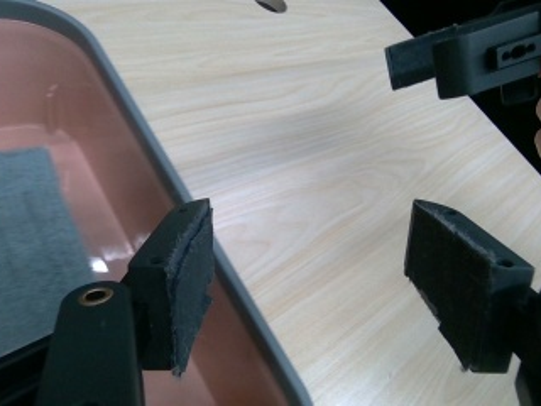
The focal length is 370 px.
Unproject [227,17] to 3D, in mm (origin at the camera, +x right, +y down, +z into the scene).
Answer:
(-48, -206, 409)

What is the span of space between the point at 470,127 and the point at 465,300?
0.504 m

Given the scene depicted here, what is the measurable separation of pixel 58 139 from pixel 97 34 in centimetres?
12.5

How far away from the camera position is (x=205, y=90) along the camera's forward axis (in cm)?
33.7

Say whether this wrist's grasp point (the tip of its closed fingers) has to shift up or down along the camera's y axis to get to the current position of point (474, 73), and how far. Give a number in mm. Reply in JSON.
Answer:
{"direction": "up", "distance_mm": 59}

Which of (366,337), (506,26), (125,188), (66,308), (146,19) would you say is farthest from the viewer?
(146,19)

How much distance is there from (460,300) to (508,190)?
46.3 cm

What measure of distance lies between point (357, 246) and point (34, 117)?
0.844 ft

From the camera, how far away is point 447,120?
487 mm

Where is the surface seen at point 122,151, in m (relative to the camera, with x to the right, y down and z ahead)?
(-0.080, -0.028, 0.200)

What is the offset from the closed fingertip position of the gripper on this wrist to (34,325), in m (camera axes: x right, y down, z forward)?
(-0.096, 0.036, 0.018)

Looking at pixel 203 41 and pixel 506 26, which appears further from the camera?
pixel 203 41

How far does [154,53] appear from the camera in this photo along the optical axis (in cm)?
33.7

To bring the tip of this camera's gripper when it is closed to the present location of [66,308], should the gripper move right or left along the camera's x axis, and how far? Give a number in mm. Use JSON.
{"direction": "left", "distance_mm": 47}

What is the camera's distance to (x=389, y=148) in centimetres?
40.4

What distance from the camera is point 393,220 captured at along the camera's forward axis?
0.346 m

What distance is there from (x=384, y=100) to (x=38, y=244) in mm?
407

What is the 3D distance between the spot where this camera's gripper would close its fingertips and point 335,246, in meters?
0.197

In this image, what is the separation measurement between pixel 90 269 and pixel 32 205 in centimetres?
4.2

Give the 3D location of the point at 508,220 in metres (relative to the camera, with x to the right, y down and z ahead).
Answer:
(0.280, 0.021, 0.423)

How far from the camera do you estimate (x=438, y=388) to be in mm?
272

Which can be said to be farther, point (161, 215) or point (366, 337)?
point (366, 337)

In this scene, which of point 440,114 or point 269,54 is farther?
point 440,114

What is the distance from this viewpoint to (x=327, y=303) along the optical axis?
27.3 centimetres

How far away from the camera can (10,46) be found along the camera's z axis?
7.95 inches

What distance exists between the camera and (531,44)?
5.60 inches

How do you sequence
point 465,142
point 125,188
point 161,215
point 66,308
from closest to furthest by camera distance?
point 66,308, point 161,215, point 125,188, point 465,142
